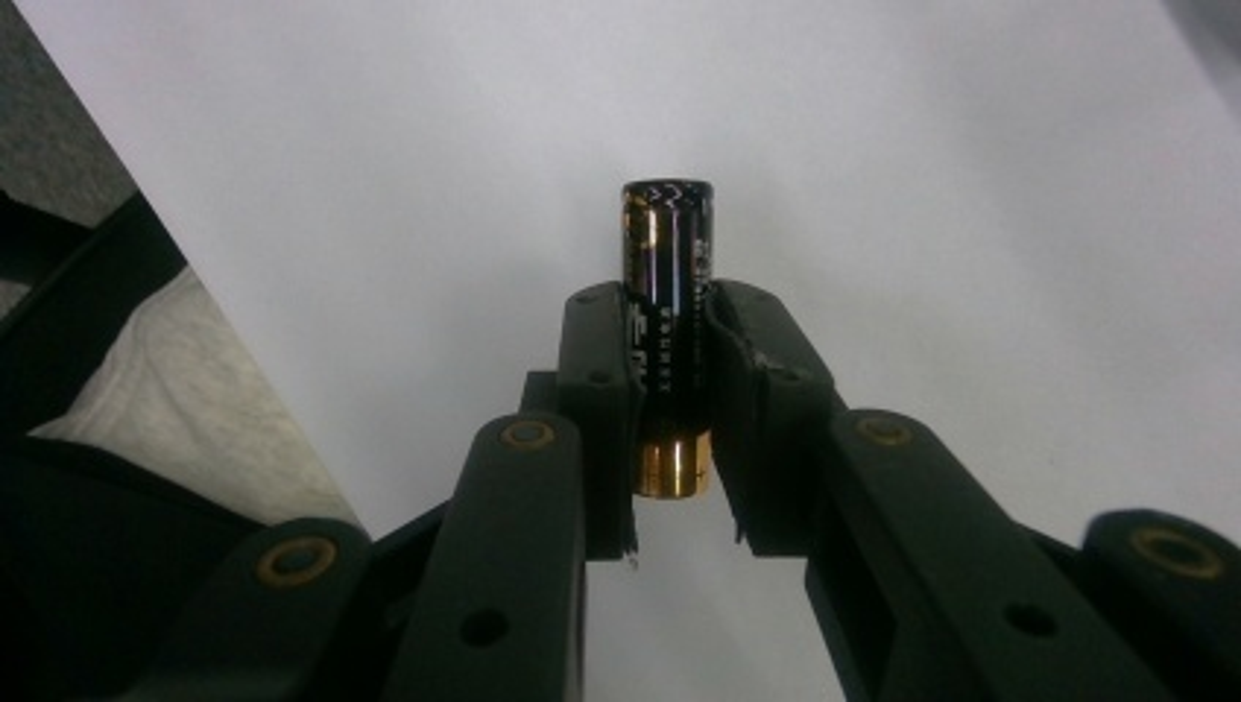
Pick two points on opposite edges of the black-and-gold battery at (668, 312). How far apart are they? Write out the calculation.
Real size: about 4.8 cm
Edge pixels: (668, 179), (668, 495)
Size in pixels = 495 - 179 = 316 px
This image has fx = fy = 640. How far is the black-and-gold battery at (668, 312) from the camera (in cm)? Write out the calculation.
Distance = focal length * real size / size in pixels = 640 * 4.8 / 316 = 9.7 cm
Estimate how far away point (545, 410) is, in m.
0.08
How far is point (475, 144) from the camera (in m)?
0.13
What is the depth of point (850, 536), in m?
0.07
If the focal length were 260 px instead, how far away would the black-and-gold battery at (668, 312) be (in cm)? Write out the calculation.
Distance = focal length * real size / size in pixels = 260 * 4.8 / 316 = 3.9 cm
